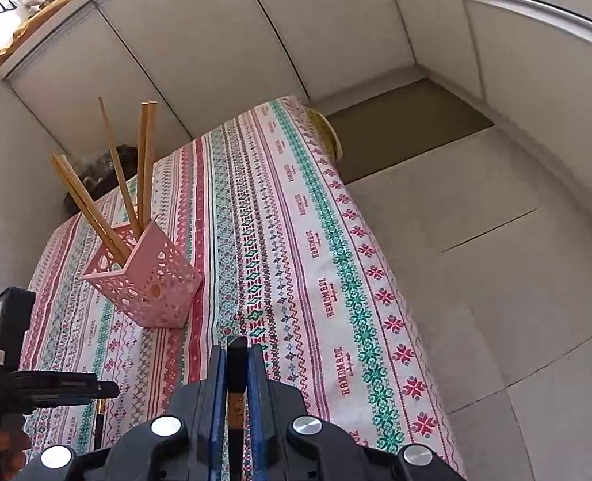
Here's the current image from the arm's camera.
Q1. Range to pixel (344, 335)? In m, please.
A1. 0.271 m.

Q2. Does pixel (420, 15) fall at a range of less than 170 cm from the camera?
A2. Yes.

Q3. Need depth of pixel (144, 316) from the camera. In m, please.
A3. 0.344 m.

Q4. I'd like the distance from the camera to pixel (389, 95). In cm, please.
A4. 112.4 cm.

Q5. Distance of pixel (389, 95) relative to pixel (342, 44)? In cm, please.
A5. 24.9 cm.

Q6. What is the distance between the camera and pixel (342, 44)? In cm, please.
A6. 97.7 cm.

